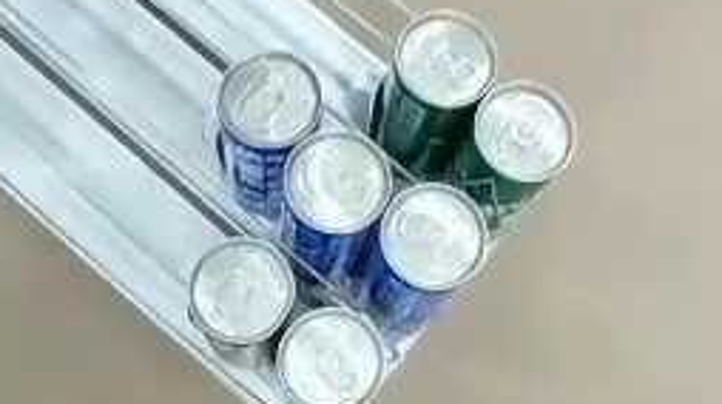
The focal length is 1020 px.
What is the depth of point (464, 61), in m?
0.498
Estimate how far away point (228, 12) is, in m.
0.642
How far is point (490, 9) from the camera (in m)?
0.655
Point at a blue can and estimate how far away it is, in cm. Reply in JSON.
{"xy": [427, 251], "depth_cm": 47.8}
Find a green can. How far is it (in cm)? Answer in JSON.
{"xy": [524, 137], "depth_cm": 49.0}
